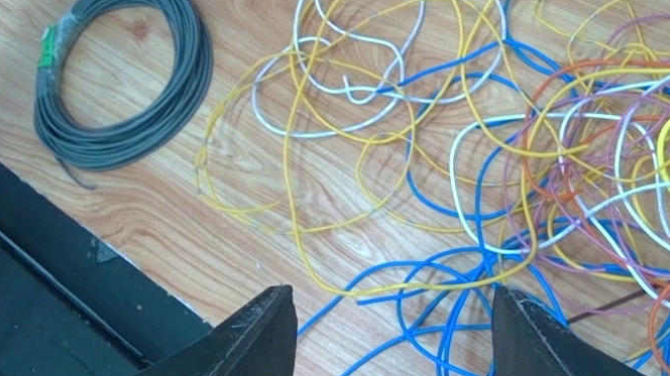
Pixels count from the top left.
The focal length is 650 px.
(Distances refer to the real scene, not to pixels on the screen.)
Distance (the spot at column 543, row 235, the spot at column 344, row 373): 11 centimetres
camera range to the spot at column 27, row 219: 42 centimetres
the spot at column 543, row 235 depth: 28 centimetres
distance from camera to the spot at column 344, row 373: 30 centimetres
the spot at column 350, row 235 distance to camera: 32 centimetres
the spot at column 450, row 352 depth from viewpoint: 28 centimetres
